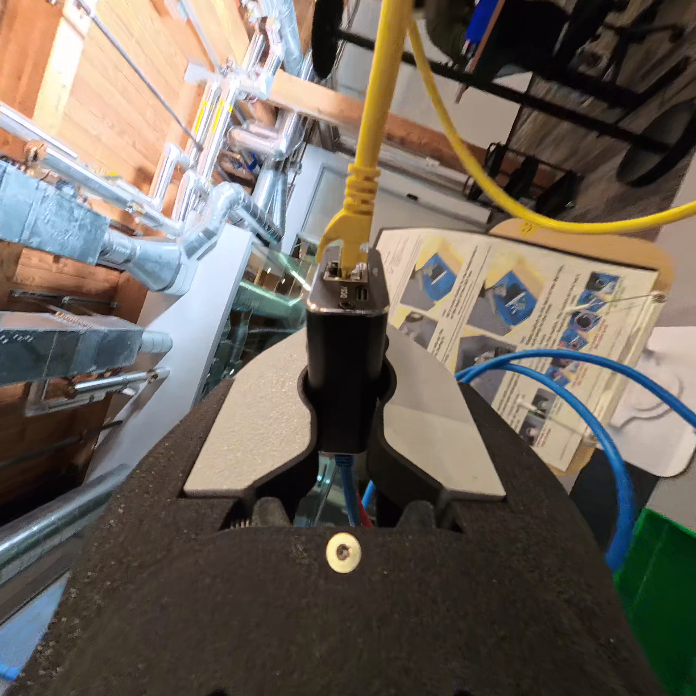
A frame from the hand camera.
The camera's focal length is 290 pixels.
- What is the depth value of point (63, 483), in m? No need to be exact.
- Roughly 2.83 meters.
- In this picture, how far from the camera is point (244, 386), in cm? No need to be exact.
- Estimated at 9 centimeters.
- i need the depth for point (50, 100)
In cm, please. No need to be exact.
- Roughly 156 centimeters.
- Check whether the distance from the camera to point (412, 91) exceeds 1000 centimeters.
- no
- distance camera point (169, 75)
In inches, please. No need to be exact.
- The camera is 98 inches from point (169, 75).
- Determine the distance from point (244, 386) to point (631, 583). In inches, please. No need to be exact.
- roughly 19 inches
